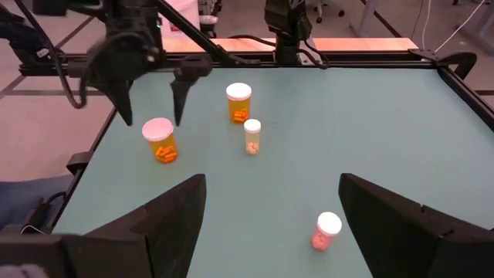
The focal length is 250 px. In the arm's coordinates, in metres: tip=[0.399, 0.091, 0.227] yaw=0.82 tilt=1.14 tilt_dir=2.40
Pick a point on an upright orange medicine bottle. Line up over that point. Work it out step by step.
Upright orange medicine bottle: pixel (158, 139)
Spot straight below the gripper: below the image
Offset right in the image ~ -0.150 m
Offset up in the image ~ 0.198 m
Image right, in the arm's axes = (cos(yaw), sin(yaw)) = (cos(0.82), sin(0.82)) = (0.682, 0.731)
Image up, in the arm's axes = (-sin(yaw), cos(yaw)) = (-0.731, 0.682)
Move = offset right * image right + offset up * image up = -0.150 * (0.682, 0.731) + 0.198 * (-0.731, 0.682) = (-0.247, 0.025) m
Goal = tip + move = (0.399, 0.091) + (-0.247, 0.025) = (0.152, 0.116) m
Length of the move = sqrt((-0.247)**2 + 0.025**2) = 0.248 m
Already lined up (within 0.02 m)? 0.248 >= 0.02, so no
